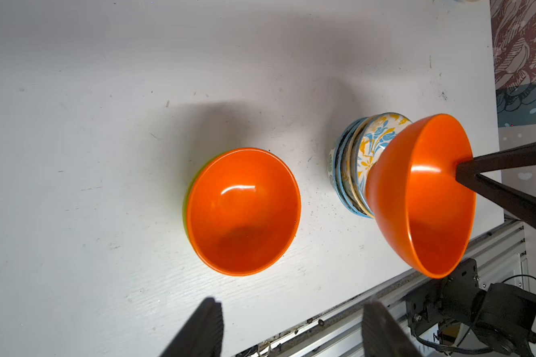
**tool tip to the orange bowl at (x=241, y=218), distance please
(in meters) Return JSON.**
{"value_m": 0.216}

